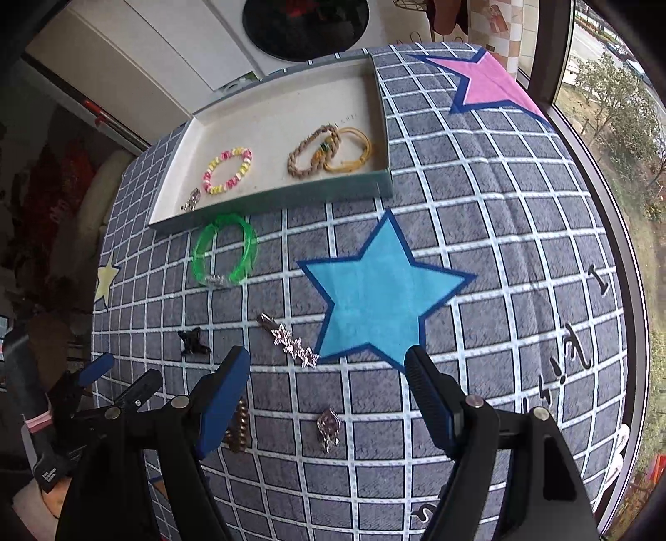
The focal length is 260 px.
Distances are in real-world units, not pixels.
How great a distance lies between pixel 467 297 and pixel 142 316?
0.368 metres

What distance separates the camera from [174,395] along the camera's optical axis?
9.07 inches

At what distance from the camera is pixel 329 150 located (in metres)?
0.213

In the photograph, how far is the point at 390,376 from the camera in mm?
171

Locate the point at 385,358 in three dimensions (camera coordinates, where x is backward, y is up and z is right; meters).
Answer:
(-0.175, -0.054, 0.043)

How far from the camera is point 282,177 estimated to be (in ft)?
0.790

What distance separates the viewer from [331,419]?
0.174 meters

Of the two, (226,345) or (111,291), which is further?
(111,291)

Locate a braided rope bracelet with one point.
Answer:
(310, 156)

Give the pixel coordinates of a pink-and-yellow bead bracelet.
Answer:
(228,169)

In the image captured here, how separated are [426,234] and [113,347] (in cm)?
45.4

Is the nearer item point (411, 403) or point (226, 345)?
point (411, 403)

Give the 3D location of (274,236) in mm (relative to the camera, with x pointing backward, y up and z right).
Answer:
(-230, 44, -48)

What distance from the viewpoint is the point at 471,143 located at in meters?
0.187

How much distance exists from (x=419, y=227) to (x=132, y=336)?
37.5 centimetres

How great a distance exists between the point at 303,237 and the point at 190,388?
0.633 feet

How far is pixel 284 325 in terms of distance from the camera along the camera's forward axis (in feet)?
0.668

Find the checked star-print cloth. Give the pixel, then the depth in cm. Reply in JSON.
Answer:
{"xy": [479, 216], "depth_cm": 17.4}

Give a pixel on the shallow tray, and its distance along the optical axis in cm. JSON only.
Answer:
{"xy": [275, 195], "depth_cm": 20.9}

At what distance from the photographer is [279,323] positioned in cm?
20.8

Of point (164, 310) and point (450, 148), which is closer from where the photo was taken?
point (450, 148)
